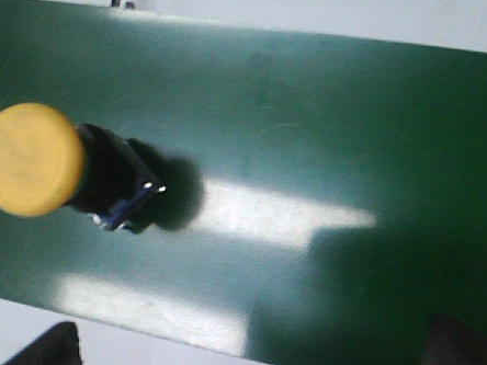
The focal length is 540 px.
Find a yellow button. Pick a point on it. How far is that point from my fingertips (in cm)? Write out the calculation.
Where the fingertips would meet: at (265, 361), depth ≈ 11.7 cm
Yellow button: at (29, 155), depth ≈ 12.9 cm
Ahead = object depth − fingertip depth = 12.9 − 11.7 = 1.2 cm
Right of the fingertips ≈ -5.6 cm
Down from the fingertips ≈ -4.6 cm
Straight-line distance = √(ahead² + right² + down²) = √(1.2² + (-5.6)² + (-4.6)²) = 7.3 cm
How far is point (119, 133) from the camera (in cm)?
25.1
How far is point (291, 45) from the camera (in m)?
0.239
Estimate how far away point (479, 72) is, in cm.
22.4
